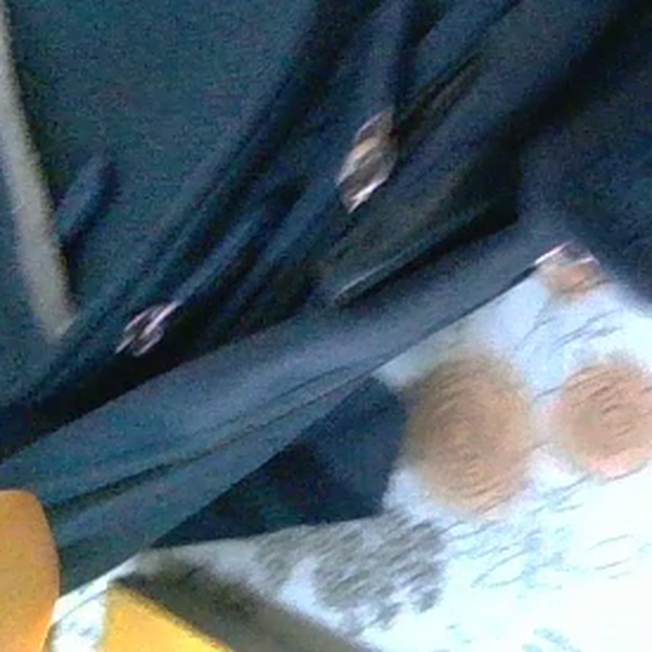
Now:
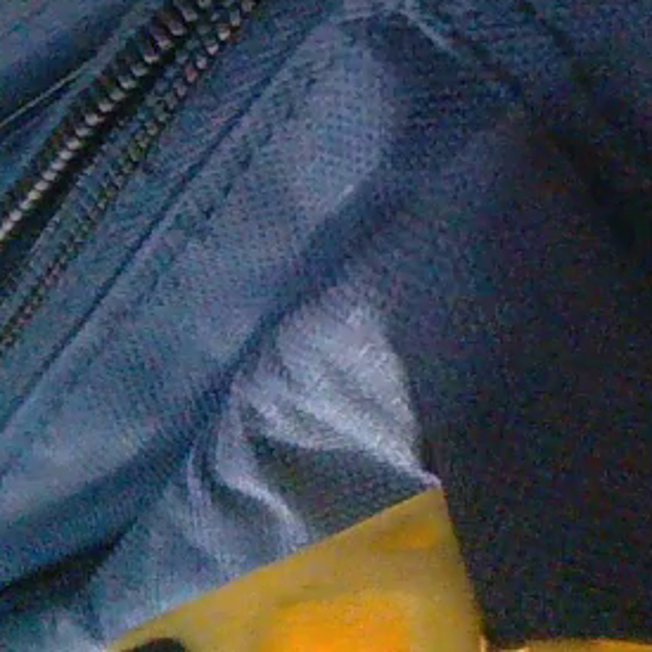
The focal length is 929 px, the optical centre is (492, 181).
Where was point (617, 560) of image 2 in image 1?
on the gripper
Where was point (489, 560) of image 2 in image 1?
on the gripper
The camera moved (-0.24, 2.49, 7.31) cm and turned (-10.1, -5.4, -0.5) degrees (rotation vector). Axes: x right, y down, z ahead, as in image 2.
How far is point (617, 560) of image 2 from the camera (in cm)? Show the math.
In image 1: it moves with the camera, so can't triangulate
Estimated depth: about 6.8 cm
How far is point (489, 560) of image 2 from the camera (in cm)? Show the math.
In image 1: it moves with the camera, so can't triangulate
Estimated depth: about 7.4 cm
